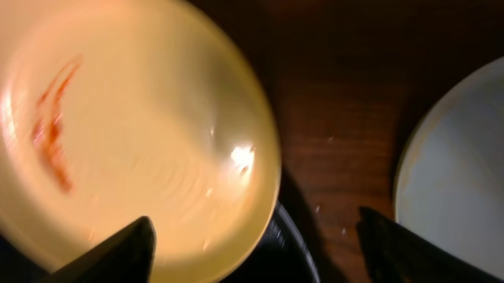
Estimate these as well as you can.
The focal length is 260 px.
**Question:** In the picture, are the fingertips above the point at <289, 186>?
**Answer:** No.

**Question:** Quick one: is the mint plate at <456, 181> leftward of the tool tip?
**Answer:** No.

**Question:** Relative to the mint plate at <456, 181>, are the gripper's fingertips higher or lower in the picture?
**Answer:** The gripper's fingertips are lower in the picture.

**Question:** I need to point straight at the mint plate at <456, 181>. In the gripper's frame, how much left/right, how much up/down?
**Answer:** Move the gripper 13.8 centimetres right and 2.4 centimetres down.

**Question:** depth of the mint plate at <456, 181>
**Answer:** It's 16.9 centimetres away.

